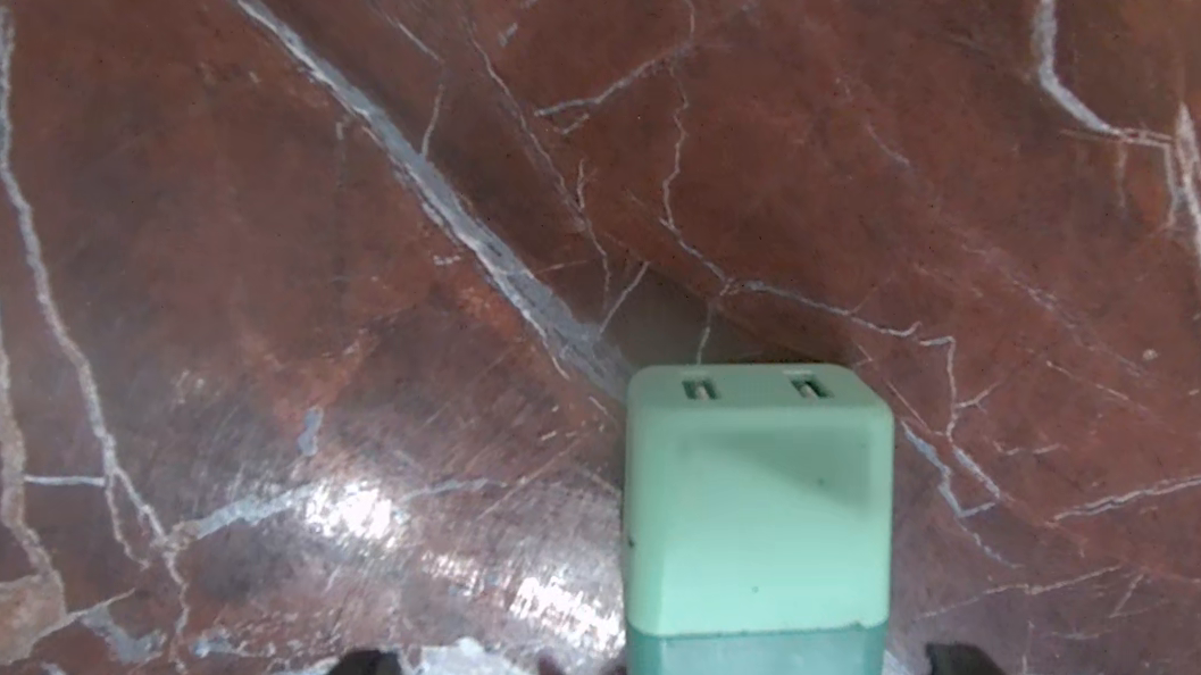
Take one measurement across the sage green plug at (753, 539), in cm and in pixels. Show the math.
Physical size ~ 4.0 cm
Edges: (624, 539), (890, 539)
Size in pixels = 890 - 624 = 266 px
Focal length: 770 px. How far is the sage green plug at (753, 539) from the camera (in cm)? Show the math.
Depth = focal length * physical size / size in pixels = 770 * 4.0 / 266 = 11.6 cm
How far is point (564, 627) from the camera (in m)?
0.142
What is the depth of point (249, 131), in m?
0.122
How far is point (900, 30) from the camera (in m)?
0.129
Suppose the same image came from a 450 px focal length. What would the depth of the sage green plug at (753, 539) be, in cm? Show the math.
Depth = focal length * physical size / size in pixels = 450 * 4.0 / 266 = 6.8 cm
